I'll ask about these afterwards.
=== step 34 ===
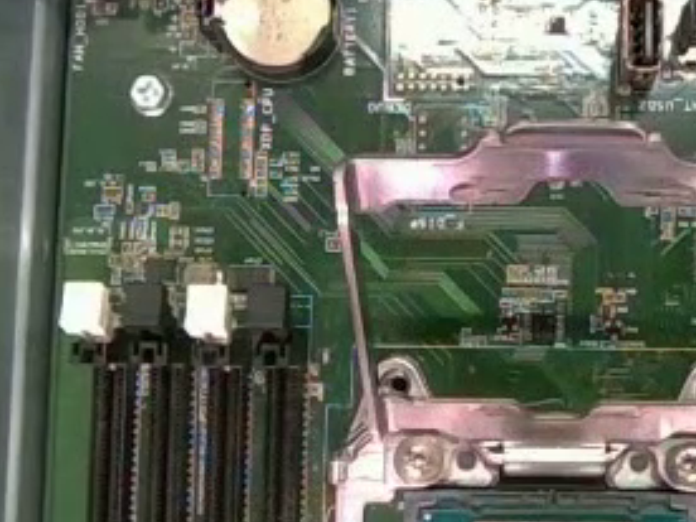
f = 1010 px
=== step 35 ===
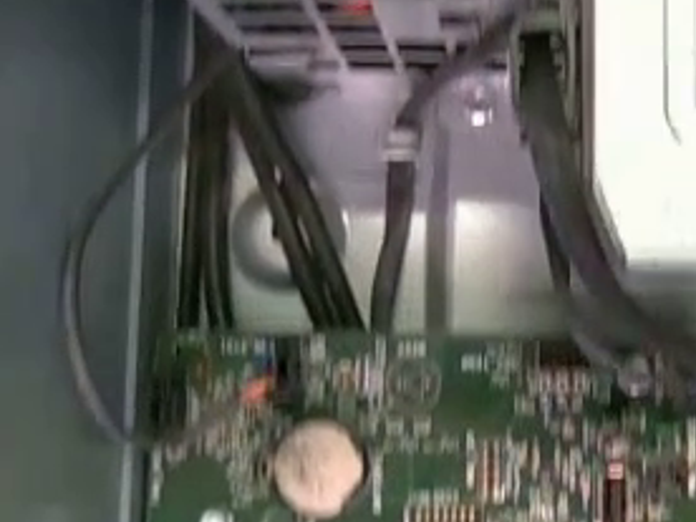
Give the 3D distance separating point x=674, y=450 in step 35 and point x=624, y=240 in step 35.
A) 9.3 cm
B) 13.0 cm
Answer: A
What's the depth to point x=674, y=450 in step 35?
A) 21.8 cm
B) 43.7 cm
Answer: A
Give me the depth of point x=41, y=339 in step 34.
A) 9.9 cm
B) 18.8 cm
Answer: B
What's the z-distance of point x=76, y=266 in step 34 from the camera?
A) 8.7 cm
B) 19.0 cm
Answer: B
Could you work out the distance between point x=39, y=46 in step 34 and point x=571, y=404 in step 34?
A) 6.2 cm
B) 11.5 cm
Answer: B
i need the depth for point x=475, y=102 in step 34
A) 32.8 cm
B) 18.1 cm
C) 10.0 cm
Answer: B
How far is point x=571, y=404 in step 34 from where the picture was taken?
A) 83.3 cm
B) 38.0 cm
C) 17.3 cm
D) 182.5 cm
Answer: C
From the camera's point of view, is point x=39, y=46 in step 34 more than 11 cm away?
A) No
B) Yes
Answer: B
